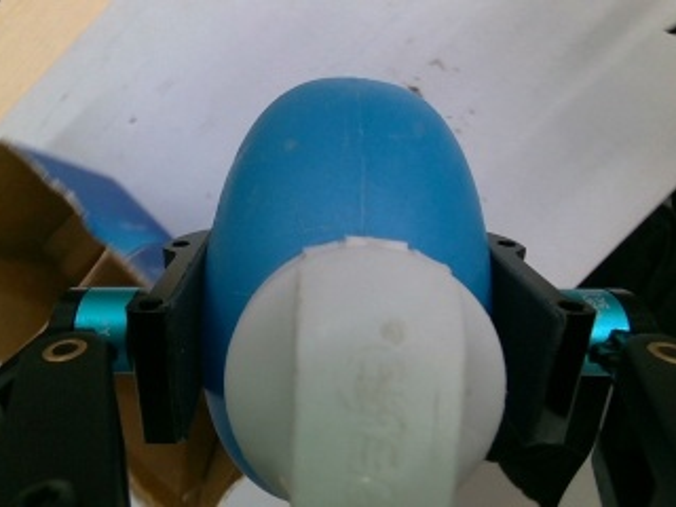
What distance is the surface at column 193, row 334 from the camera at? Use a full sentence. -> The distance from the camera to the surface at column 193, row 334 comes out to 0.086 metres.
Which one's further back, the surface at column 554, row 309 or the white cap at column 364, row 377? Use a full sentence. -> Of the surface at column 554, row 309 and the white cap at column 364, row 377, the one with the larger depth is the surface at column 554, row 309.
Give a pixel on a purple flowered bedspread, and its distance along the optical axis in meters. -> I can't spot any purple flowered bedspread.
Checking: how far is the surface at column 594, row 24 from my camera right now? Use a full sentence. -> The distance between the lens and the surface at column 594, row 24 is 0.451 metres.
